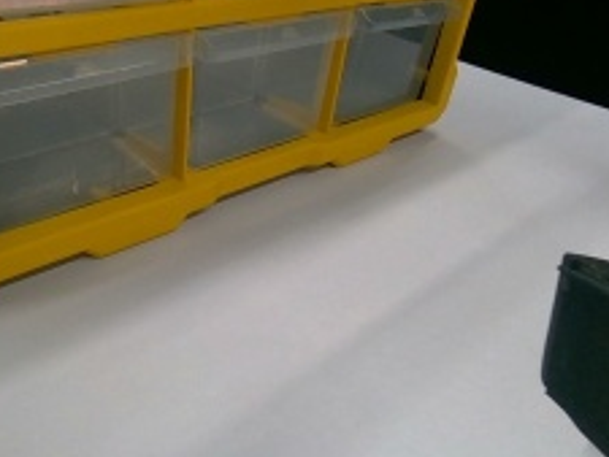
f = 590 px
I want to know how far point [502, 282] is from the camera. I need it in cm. 33.9 centimeters
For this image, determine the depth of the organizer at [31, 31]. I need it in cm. 21.3 centimeters
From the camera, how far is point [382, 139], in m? 0.443 meters
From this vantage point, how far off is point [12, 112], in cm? 23.2 centimeters
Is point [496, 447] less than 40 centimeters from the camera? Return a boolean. True
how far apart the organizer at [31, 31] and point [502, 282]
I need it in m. 0.266 meters
